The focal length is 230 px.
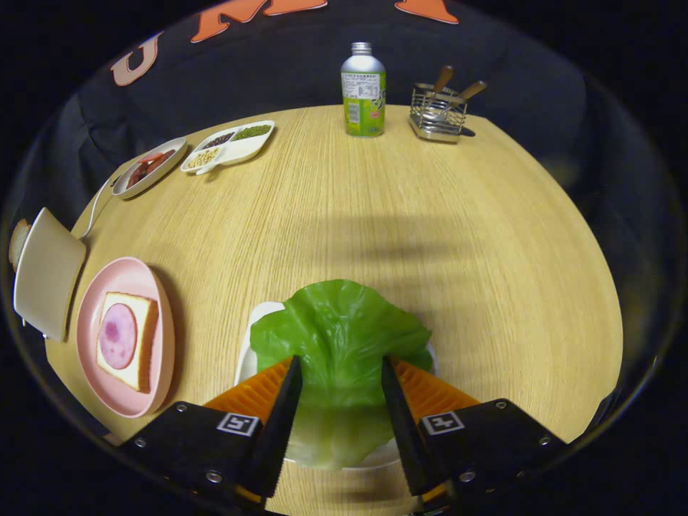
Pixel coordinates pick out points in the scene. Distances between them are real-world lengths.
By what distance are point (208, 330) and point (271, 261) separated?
9.0cm

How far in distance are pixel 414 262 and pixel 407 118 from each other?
348mm

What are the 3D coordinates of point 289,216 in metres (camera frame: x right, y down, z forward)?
(-0.056, -0.049, 0.233)

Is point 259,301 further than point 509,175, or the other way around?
point 509,175

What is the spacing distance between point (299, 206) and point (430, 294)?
16.4cm

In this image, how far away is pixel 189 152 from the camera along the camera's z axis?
1.230 feet

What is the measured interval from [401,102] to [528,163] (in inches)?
14.49

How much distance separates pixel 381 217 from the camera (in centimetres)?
22.3

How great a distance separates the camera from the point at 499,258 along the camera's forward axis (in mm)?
188

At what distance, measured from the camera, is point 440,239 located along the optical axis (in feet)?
0.669

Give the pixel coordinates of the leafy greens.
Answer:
(340,333)

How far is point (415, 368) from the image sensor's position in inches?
4.59

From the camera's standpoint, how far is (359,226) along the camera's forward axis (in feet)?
0.716

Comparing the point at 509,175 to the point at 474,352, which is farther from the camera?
the point at 509,175

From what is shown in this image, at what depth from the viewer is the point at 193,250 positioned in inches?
8.56

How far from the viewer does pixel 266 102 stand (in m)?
0.492

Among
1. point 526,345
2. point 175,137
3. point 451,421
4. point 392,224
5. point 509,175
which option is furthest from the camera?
point 175,137

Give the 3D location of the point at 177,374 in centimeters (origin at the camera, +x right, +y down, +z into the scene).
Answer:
(-14.6, 11.5, 14.2)
